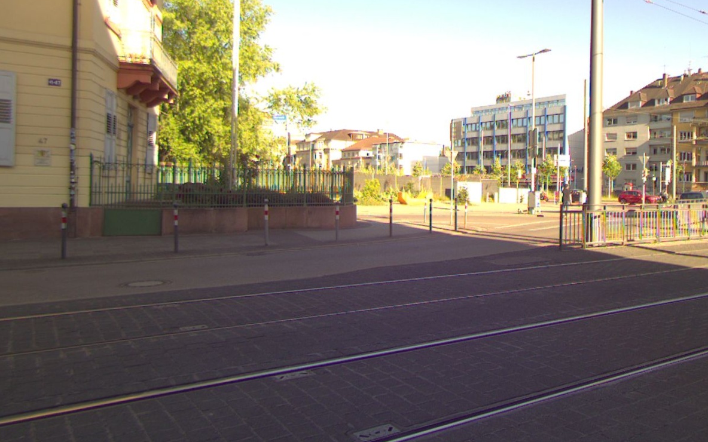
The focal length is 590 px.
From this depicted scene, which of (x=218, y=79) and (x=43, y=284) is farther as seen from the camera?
(x=218, y=79)

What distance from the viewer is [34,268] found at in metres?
10.3

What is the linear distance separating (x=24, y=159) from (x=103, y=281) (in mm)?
7109

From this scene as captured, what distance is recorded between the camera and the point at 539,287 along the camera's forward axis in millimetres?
7571

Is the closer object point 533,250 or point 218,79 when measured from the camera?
point 533,250

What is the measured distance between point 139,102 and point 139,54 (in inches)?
141

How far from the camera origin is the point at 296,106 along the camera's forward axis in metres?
61.6

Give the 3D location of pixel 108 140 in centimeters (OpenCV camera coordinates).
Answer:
(-656, -212, 1672)

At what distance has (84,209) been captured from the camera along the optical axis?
14773mm

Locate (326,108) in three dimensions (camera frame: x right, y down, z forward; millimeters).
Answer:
(-2757, -11308, 61614)

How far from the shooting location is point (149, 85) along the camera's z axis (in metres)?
20.0

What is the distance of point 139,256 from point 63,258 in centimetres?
123

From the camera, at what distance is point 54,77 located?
14.3 m

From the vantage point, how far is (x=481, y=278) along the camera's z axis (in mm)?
8391

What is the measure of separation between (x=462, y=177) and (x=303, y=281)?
1885 inches

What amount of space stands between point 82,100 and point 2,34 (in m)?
2.00

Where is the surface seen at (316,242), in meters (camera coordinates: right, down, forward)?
(-0.86, 0.46, 14.08)

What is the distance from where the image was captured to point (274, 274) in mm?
9172

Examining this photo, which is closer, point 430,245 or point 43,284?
point 43,284

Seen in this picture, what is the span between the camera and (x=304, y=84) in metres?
60.7

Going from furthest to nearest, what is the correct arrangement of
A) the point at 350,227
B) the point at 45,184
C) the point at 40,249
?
the point at 350,227 → the point at 45,184 → the point at 40,249

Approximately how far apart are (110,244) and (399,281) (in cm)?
751

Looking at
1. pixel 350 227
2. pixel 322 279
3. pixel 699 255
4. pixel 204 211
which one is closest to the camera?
pixel 322 279
